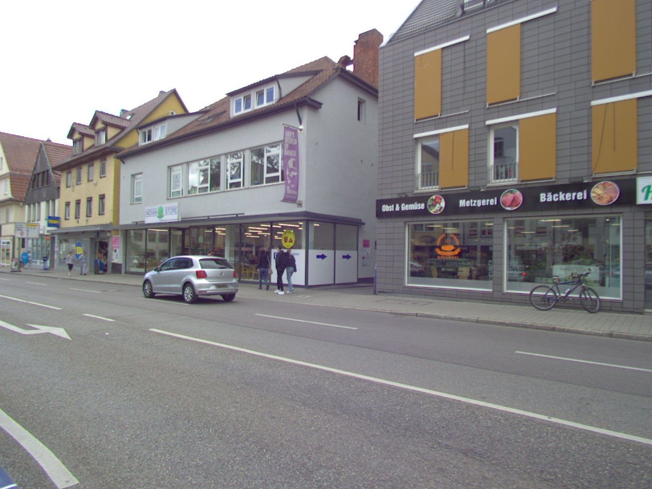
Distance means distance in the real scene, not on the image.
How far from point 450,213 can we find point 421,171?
1866 millimetres

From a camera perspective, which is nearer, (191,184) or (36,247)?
(191,184)

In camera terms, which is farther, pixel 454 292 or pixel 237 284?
pixel 454 292

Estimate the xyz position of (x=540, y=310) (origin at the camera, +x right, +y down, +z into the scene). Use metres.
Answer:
(5.49, 1.64, 10.99)

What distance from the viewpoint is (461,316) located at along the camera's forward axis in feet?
33.4

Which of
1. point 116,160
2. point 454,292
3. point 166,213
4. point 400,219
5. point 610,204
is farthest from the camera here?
point 116,160

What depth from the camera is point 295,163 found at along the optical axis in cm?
1781

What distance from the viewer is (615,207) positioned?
11154 mm

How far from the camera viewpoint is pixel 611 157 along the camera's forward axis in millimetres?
11161

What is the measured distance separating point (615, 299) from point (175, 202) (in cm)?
2119

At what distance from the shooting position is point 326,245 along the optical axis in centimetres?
2251

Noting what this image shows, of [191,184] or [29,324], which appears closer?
[29,324]

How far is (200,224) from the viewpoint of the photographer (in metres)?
22.8

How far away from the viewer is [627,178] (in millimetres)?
10948

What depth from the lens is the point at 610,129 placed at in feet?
36.7

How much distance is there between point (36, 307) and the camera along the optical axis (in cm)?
1039

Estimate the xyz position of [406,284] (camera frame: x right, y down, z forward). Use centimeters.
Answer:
(281, 136, 1483)

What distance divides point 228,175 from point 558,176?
1498cm

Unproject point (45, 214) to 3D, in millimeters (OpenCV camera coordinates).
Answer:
(-25993, -2663, 37446)

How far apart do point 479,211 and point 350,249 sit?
8323 mm

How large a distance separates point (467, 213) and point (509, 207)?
1.24 meters

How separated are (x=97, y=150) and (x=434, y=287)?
26.6 metres

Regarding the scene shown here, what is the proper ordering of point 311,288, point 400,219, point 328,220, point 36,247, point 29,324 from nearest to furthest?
point 29,324 → point 400,219 → point 311,288 → point 328,220 → point 36,247
